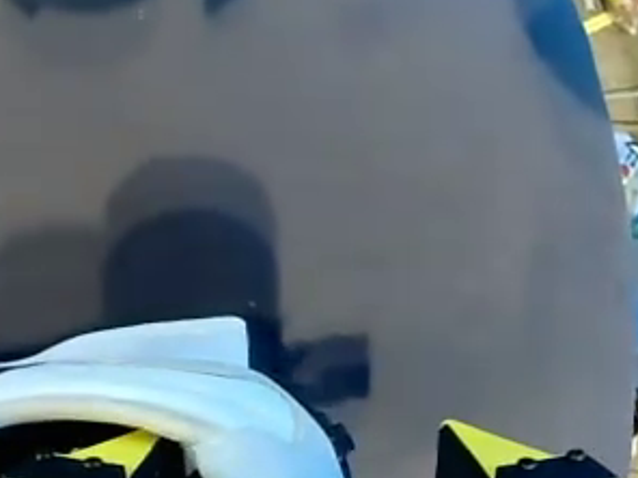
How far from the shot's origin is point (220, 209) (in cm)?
18.4

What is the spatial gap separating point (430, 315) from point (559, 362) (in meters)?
0.09

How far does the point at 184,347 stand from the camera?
0.534 feet

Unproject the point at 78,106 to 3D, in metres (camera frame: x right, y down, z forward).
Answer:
(-0.104, -0.058, 0.172)

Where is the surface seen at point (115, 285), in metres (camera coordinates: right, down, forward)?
(-0.081, 0.018, 0.169)

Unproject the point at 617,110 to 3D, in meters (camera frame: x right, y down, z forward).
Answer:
(1.089, -0.477, 1.361)

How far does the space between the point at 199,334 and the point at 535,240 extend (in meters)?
0.18

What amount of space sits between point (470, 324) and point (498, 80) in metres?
0.14

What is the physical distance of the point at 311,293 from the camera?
0.19 m

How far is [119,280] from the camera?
0.17 meters

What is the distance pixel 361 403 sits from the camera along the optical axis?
190 mm

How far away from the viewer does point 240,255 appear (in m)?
0.18

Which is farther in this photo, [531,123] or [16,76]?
[531,123]

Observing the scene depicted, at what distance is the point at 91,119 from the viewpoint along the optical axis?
0.17 meters

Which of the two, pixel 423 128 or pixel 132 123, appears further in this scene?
pixel 423 128

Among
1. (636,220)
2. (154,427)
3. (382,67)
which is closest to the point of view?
(154,427)

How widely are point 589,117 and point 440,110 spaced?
0.12 m

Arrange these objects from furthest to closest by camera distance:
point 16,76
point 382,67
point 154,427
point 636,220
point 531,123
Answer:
point 636,220
point 531,123
point 382,67
point 16,76
point 154,427

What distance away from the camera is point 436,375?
20.1cm

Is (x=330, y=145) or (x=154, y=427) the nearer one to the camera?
(x=154, y=427)

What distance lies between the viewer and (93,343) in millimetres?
157

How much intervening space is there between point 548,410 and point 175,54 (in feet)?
0.86

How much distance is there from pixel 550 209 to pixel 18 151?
0.880 feet
